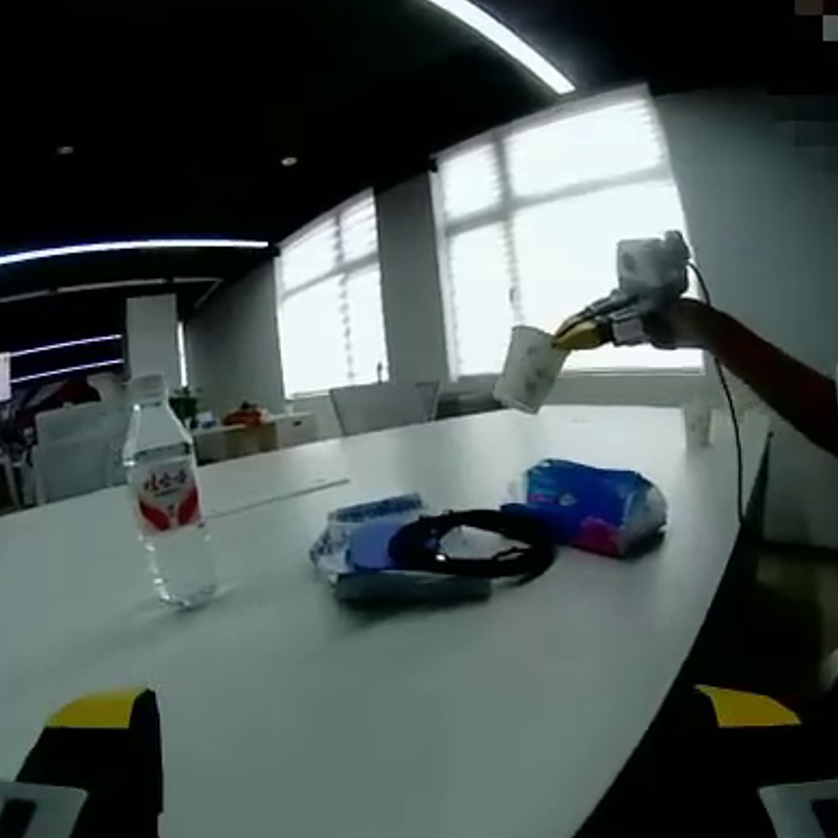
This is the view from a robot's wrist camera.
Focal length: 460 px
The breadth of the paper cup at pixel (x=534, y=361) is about 57 mm.
